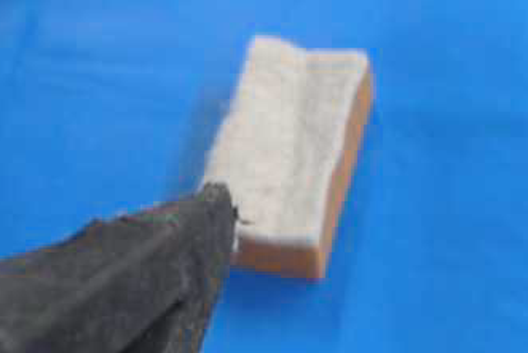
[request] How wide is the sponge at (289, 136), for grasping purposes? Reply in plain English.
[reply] Width-wise, the sponge at (289, 136) comes in at 0.060 metres.
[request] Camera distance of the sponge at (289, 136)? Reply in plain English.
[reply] The estimated depth of the sponge at (289, 136) from the camera is 0.426 metres.
